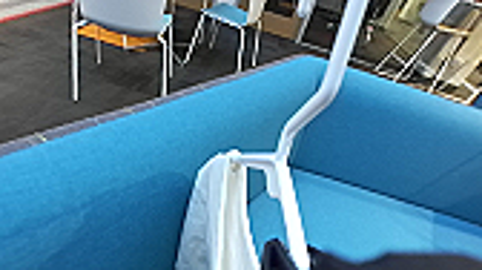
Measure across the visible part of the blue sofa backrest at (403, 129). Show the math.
Real span ≈ 34.0 cm
Edge pixels: (384, 194), (416, 90)
Span in the image = √((416 − 384)² + (194 − 90)²) = 109 px
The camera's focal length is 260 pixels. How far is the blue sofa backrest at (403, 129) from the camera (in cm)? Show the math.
Depth = focal length × real span ÷ span in the image = 260 × 34.0 ÷ 109 = 81.1 cm
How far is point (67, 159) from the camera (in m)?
0.289
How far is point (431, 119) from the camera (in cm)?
72.5
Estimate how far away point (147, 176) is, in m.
0.360
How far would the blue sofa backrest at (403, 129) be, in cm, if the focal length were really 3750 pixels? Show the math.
Depth = focal length × real span ÷ span in the image = 3750 × 34.0 ÷ 109 = 1169.7 cm
